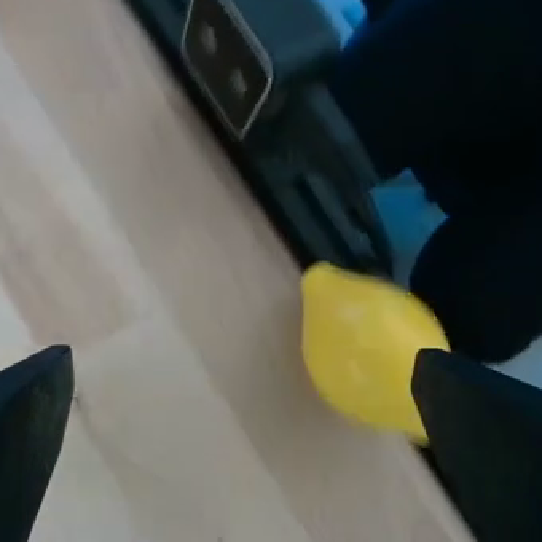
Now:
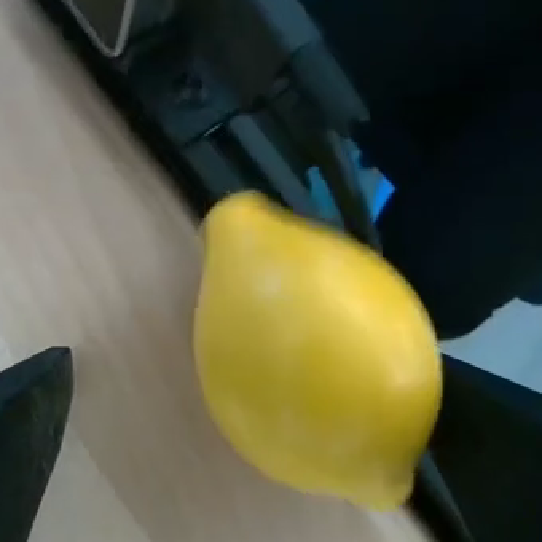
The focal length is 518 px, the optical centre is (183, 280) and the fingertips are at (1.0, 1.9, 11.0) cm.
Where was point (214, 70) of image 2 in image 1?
[295, 146]
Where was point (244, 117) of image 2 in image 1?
[314, 174]
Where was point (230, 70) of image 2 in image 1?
[305, 147]
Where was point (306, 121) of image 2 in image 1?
[349, 183]
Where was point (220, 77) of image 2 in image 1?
[299, 150]
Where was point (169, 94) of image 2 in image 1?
[267, 157]
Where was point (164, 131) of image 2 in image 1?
[264, 179]
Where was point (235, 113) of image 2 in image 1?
[308, 171]
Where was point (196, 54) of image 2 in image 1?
[285, 137]
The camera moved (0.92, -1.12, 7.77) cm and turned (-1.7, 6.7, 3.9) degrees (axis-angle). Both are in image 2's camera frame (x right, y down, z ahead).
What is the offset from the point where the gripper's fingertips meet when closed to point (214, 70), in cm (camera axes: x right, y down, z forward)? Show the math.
Same point in image 1: (295, 146)
Lens distortion: small
Corrected for the turn = (295, 146) rotated by (1.7, -6.7, -3.9) degrees = (224, 127)
Parallax in y = 127 - 70 = 57 px
Pixels from centre = 127 - 280 = -153 px
Depth = (focal length · move down - pixels from centre · move ahead) / parallax = (518 · (-1.12) - (-153) · 7.77) / 57 = (-580.16 - (-1188.81)) / 57 = 608.65 / 57 = 10.7 cm
Right of the camera = (x - centre x) · depth / focal length = (214 - 183) · 10.7 / 518 = 0.6 cm
Down from the camera = (y - centre y) · depth / focal length = (70 - 280) · 10.7 / 518 = -4.3 cm
From the fingertips = (right, down, depth) - fingertips = (0.6, -4.3, 10.7) - (1.0, 1.9, 11.0) = (-0.4, -6.2, -0.3) cm
Would the fingertips close on that exact spot? no
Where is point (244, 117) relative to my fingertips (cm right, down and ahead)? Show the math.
Same point in image 1: (314, 174)
Lens distortion: small
Corrected for the turn = (314, 174) rotated by (1.7, -6.7, -3.9) degrees = (244, 154)
Parallax in y = 154 - 117 = 37 px
Pixels from centre = 154 - 280 = -126 px
Depth = (focal length · move down - pixels from centre · move ahead) / parallax = (518 · (-1.12) - (-126) · 7.77) / 37 = (-580.16 - (-979.02)) / 37 = 398.86 / 37 = 10.8 cm
Right of the camera = (x - centre x) · depth / focal length = (244 - 183) · 10.8 / 518 = 1.3 cm
Down from the camera = (y - centre y) · depth / focal length = (117 - 280) · 10.8 / 518 = -3.4 cm
From the fingertips = (right, down, depth) - fingertips = (1.3, -3.4, 10.8) - (1.0, 1.9, 11.0) = (0.3, -5.3, -0.2) cm
Would the fingertips close on that exact spot? no
